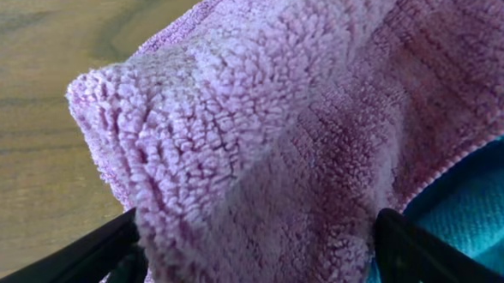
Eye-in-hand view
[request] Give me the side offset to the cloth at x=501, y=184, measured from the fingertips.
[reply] Roughly 8.3 centimetres right.
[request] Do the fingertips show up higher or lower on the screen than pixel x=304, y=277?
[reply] In the picture, the fingertips appear higher than pixel x=304, y=277.
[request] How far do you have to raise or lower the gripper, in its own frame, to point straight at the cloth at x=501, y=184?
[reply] That's 1.3 centimetres up, gripper frame.
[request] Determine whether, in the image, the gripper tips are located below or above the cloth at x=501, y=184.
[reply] In the image, the gripper tips are below the cloth at x=501, y=184.
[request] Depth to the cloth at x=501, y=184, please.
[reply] Approximately 9.6 centimetres.
